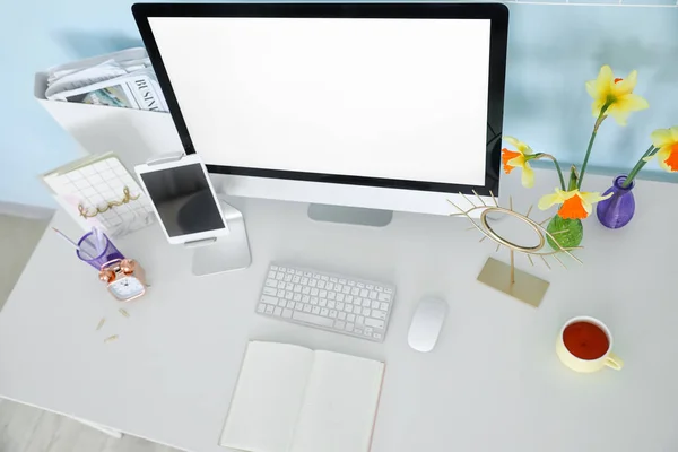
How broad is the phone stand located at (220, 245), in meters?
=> roughly 0.12 m
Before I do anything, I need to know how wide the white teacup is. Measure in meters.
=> My estimate is 0.10 m.
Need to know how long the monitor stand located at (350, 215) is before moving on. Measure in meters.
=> It's about 0.17 m long.
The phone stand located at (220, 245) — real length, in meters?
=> I'd say 0.27 m.
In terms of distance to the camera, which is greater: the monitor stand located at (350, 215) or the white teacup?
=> It's the monitor stand.
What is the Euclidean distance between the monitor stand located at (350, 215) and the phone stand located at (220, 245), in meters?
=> Roughly 0.28 m in a straight line.
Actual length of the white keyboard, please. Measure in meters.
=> Looks like 0.25 m.
